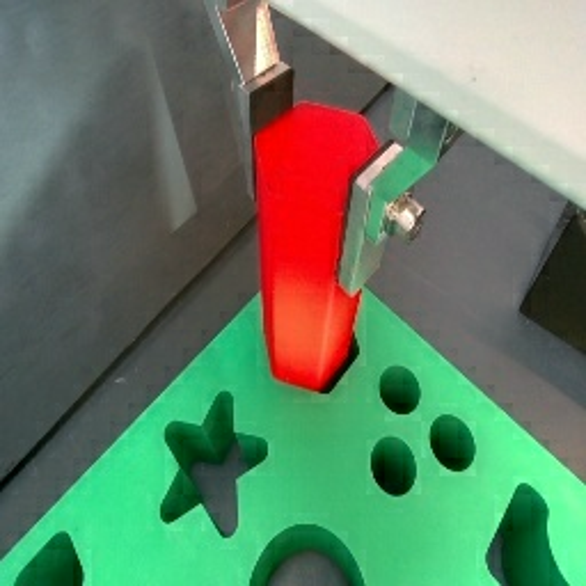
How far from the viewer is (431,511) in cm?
16.4

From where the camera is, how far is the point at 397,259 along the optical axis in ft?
0.984

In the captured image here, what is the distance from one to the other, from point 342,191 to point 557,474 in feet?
0.493

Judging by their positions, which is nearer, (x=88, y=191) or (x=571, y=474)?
(x=571, y=474)

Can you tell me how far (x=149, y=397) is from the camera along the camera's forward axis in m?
0.257

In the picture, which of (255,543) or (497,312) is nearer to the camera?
(255,543)

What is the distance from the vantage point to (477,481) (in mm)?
169

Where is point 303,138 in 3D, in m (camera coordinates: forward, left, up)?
(0.132, -0.006, 0.043)

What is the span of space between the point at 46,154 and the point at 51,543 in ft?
0.605

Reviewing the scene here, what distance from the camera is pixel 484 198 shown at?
0.328 m

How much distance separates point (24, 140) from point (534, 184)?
418mm

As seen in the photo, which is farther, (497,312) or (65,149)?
(497,312)

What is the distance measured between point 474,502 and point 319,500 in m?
0.072

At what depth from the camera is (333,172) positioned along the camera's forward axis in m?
0.122

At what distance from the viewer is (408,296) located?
11.11 inches

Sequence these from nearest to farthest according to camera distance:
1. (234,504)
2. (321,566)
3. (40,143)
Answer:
1. (321,566)
2. (234,504)
3. (40,143)

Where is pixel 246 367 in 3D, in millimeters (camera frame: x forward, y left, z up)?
(206, 23, -31)

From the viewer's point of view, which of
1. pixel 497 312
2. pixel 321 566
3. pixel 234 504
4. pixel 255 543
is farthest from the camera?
pixel 497 312

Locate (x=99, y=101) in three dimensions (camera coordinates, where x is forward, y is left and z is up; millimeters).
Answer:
(260, 136, 106)

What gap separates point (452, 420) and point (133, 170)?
0.250m

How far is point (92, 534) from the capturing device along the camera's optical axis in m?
0.169

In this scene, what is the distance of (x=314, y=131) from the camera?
0.134 meters

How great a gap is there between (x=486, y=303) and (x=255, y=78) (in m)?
0.230
